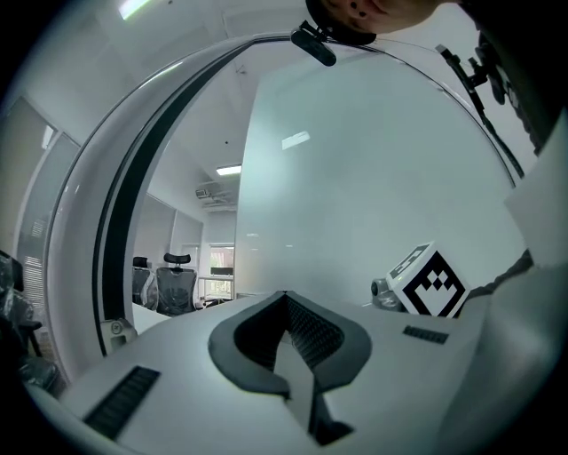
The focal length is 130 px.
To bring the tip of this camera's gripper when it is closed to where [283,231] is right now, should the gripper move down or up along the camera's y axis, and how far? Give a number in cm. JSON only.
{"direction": "up", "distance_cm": 4.6}

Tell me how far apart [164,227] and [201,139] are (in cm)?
224.8

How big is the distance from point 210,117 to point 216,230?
337.7 cm

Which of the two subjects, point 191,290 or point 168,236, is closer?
point 191,290

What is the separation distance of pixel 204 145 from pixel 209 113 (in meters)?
0.929

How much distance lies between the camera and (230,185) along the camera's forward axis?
436.0 cm

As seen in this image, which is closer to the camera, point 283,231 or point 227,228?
point 283,231

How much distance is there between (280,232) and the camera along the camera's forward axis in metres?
0.280

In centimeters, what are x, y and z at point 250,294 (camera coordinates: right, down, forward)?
(-6.8, 13.4, 25.1)

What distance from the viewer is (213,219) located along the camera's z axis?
174.76 inches

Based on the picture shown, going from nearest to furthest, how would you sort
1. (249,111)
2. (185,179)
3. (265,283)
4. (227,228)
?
(265,283), (249,111), (185,179), (227,228)

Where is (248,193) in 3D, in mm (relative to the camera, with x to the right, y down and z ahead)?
(-90, -85, 316)

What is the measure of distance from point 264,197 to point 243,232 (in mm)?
93

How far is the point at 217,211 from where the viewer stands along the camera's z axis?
14.680ft

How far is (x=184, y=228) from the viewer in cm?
321.8

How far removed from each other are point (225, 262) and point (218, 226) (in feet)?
4.169

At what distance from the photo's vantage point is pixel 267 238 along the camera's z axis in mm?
279

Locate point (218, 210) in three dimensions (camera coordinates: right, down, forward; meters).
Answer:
(-2.202, -0.601, 4.206)

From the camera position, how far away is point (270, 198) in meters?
0.304

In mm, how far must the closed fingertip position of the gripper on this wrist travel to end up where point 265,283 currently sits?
163

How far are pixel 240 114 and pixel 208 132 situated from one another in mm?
957

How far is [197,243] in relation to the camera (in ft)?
12.416

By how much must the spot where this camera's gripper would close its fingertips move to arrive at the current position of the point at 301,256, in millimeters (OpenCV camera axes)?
(25, 3, 154)

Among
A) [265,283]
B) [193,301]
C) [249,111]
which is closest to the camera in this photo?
[265,283]

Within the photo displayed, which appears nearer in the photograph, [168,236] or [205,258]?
[168,236]

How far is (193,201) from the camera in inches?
141.00
